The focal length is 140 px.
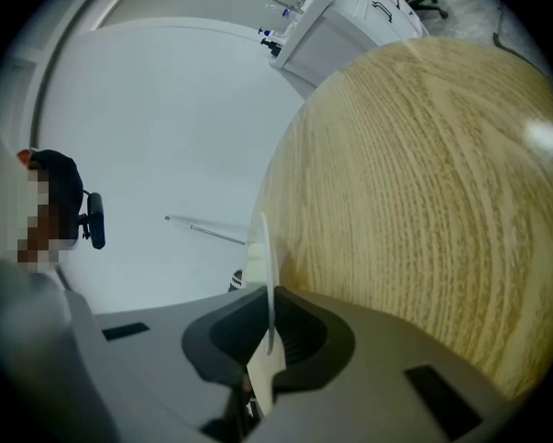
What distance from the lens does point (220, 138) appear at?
671 millimetres

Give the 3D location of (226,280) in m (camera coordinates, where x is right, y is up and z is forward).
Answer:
(-0.396, -0.461, 1.009)

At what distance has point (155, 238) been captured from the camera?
2.565ft

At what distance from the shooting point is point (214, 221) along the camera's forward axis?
84.3 centimetres

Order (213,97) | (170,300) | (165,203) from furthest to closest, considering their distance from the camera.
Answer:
1. (170,300)
2. (165,203)
3. (213,97)

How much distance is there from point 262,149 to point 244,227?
1.620ft

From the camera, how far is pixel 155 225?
2.472 ft

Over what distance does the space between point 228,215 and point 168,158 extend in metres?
0.503

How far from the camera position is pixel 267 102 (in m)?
0.638

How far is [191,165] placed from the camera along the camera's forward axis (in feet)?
2.272

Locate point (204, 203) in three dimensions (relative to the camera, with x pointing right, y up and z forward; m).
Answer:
(-0.444, 0.112, 0.792)

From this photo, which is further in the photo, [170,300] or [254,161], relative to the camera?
[170,300]

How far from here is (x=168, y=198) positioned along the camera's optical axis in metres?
0.724

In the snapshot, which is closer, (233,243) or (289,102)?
(289,102)

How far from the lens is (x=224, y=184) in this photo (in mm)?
779

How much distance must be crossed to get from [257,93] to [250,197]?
618 mm

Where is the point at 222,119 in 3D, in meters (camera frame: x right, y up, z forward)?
(-0.297, 0.557, 0.632)

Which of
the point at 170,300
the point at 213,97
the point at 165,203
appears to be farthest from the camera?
the point at 170,300

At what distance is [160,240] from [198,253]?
0.294m

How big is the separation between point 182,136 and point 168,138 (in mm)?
87

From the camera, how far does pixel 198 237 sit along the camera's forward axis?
2.757 feet

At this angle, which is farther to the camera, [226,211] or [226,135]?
[226,211]

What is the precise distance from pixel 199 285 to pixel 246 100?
1328mm
